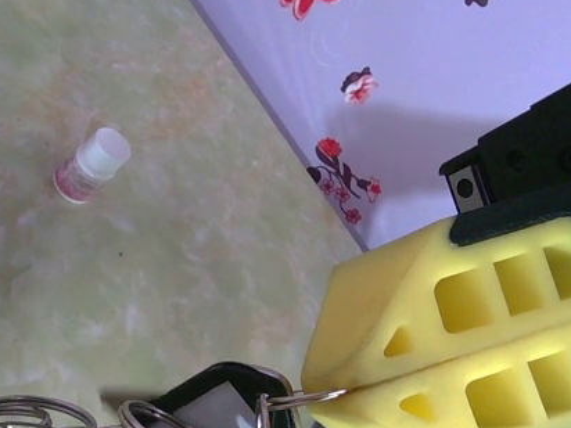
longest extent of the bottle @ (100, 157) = 2.3 inches
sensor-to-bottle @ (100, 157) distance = 13.2 inches
